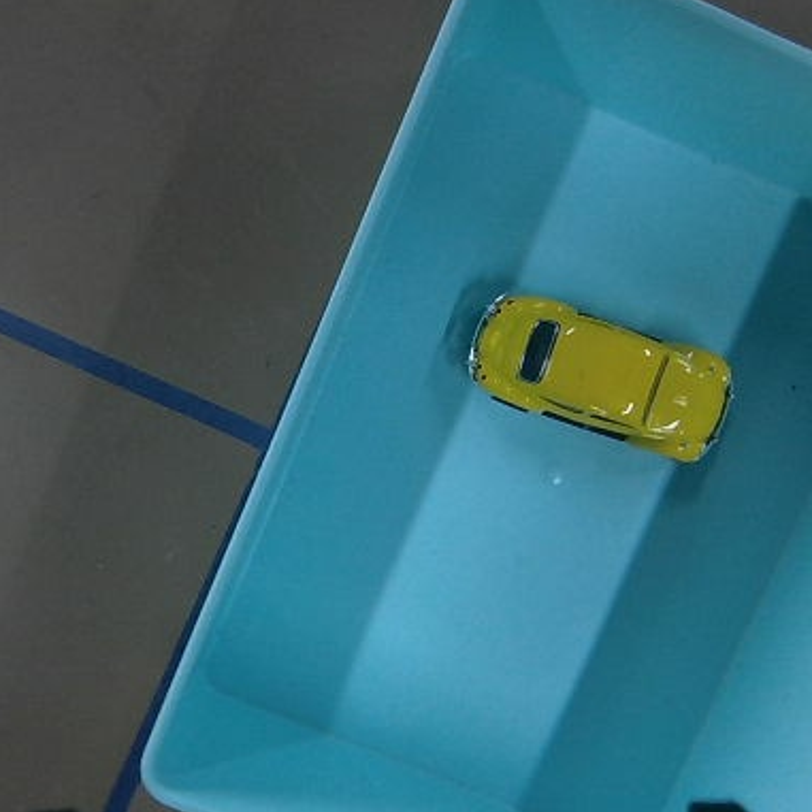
The range from the camera to the yellow beetle car at pixel (x=548, y=359) is 40cm.
The span of the yellow beetle car at pixel (x=548, y=359) from edge to edge is 4cm.
Along its longest axis, the yellow beetle car at pixel (x=548, y=359) measures 11cm.
